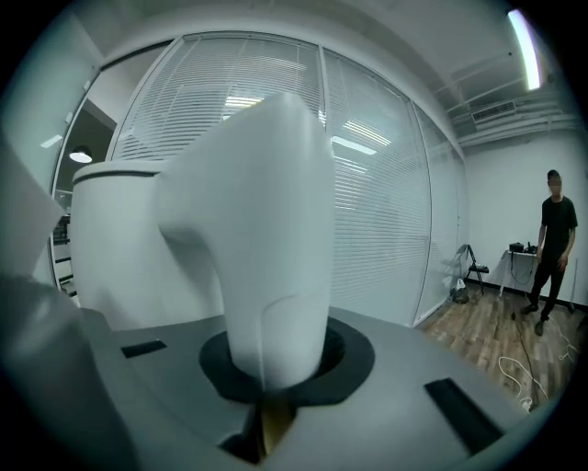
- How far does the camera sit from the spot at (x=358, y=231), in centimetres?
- around 69.0cm
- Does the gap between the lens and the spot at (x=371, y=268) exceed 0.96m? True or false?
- false
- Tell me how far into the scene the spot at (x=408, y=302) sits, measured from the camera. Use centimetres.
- around 90.4cm
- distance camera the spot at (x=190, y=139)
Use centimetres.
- around 45.9cm
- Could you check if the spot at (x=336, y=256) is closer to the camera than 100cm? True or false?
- true
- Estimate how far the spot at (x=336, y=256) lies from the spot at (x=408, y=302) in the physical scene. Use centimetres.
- around 92.4cm
